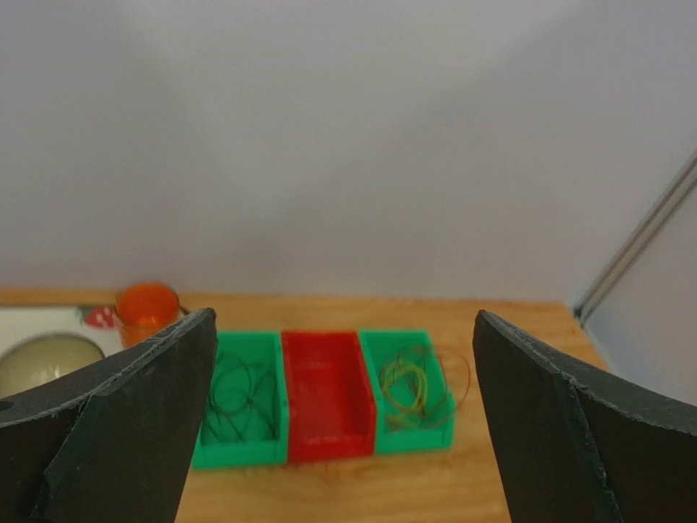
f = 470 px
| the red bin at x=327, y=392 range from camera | 73.8 cm. |
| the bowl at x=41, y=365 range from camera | 62.4 cm. |
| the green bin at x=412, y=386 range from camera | 78.0 cm. |
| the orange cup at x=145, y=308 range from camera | 72.1 cm. |
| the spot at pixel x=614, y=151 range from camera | 77.9 cm. |
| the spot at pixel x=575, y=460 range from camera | 8.3 cm. |
